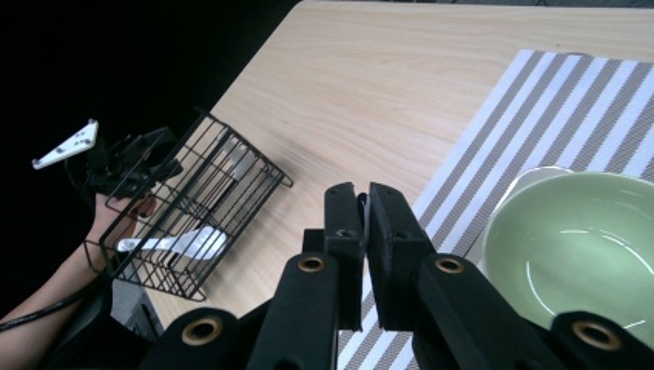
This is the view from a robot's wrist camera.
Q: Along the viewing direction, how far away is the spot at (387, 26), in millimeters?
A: 515
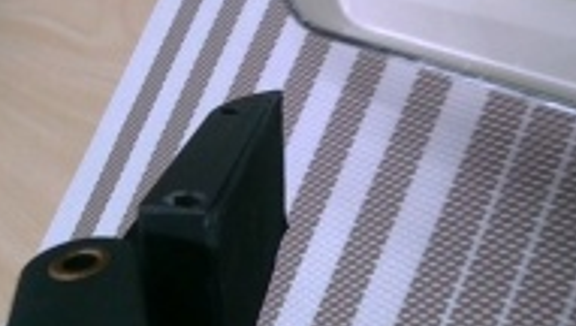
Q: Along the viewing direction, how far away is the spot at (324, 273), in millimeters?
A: 179
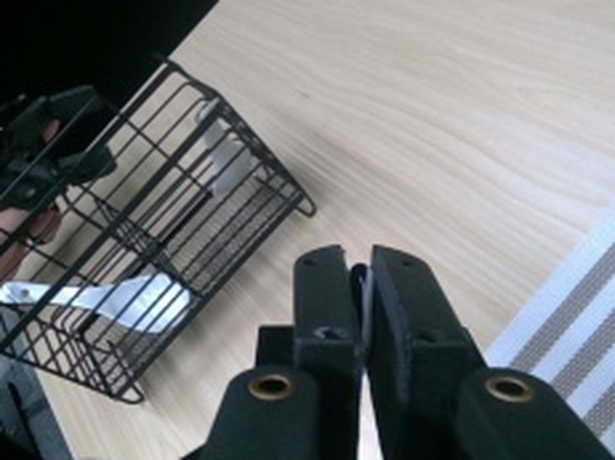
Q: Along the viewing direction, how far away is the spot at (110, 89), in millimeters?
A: 1270
